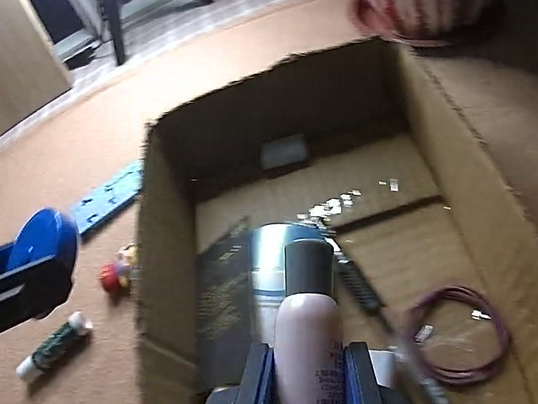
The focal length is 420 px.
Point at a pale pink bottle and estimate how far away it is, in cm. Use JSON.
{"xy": [306, 323], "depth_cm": 11.2}
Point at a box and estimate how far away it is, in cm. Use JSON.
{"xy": [409, 187], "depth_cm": 24.7}
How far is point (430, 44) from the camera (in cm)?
31.4
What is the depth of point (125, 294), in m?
0.272
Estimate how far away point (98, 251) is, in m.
0.299
